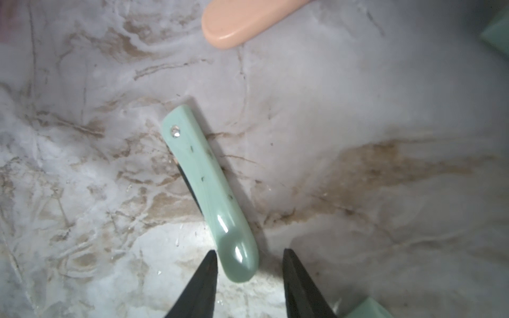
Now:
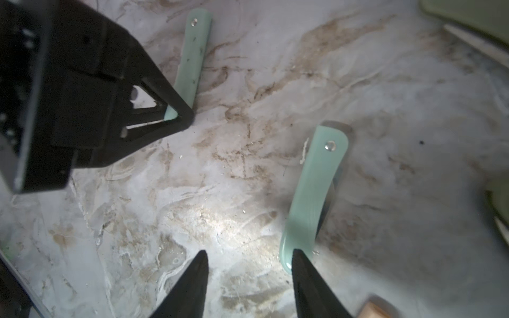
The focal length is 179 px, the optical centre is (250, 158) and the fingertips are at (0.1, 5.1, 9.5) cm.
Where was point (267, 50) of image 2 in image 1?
[286, 159]
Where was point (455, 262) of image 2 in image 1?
out of view
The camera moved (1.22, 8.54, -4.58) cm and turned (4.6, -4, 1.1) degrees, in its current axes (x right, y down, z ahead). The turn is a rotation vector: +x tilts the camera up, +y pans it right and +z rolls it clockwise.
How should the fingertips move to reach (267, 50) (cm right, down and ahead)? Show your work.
In image 1: (286, 159)
Lens distortion: small
With the camera's turn undone = (286, 159) rotated by (-4.6, 4, -1.1) degrees = (300, 173)
Shift in y = 173 - 50 = 123 px
Pixels from centre = 173 - 158 = 15 px
Depth = (focal length × move down - pixels from centre × move ahead) / shift = (179 × 8.54 - 15 × (-4.58)) / 123 = (1528.66 - (-68.7)) / 123 = 1597.36 / 123 = 13.0 cm
Right of the camera ≈ 1.2 cm
Down from the camera ≈ -7.3 cm
Offset = (right, down, depth) - fingertips = (1.2, -7.3, 13.0) - (0.1, 5.1, 9.5) = (1.1, -12.4, 3.5) cm
Between the fingers? no
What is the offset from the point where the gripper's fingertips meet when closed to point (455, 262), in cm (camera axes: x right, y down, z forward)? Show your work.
In image 1: out of view, so can't triangulate
Depth by eye ≈ 10.0 cm
Right of the camera ≈ 11.5 cm
Down from the camera ≈ 5.4 cm
Offset = (right, down, depth) - fingertips = (11.5, 5.4, 10.0) - (0.1, 5.1, 9.5) = (11.4, 0.3, 0.5) cm
Between the fingers? no
